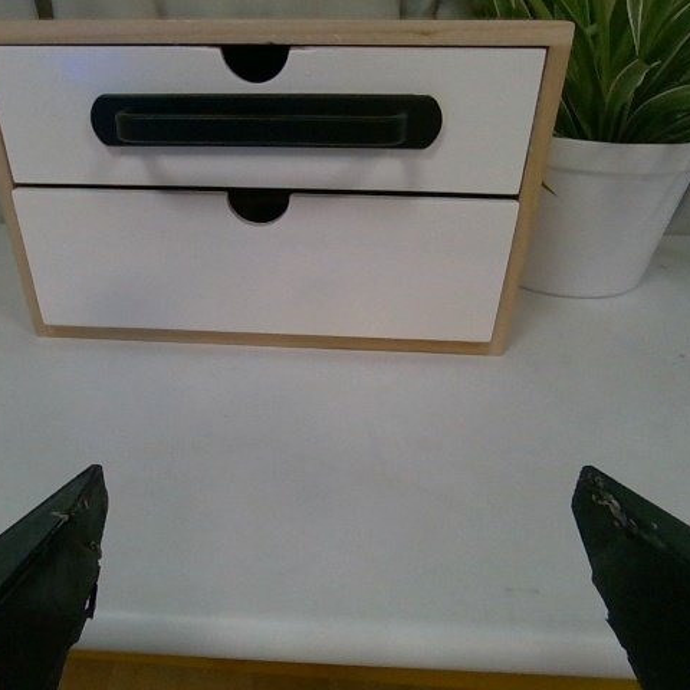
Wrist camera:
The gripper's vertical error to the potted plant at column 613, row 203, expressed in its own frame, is 0.050m down.
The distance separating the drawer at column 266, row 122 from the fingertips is 0.263m.
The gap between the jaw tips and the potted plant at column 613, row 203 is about 0.439m.
